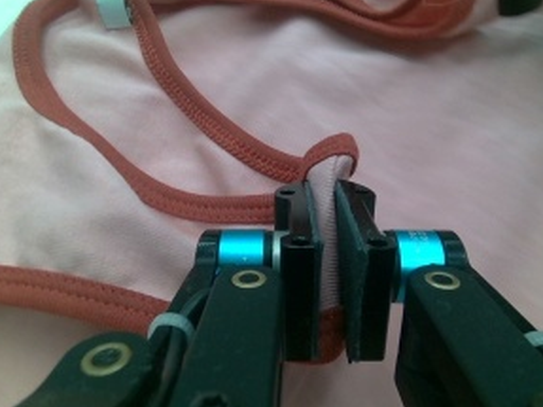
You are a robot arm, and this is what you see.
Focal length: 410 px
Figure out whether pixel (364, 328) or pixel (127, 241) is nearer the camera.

pixel (364, 328)

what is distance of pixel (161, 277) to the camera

10.9 cm

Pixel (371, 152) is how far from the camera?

15.8 cm

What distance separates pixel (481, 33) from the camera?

19.7 cm

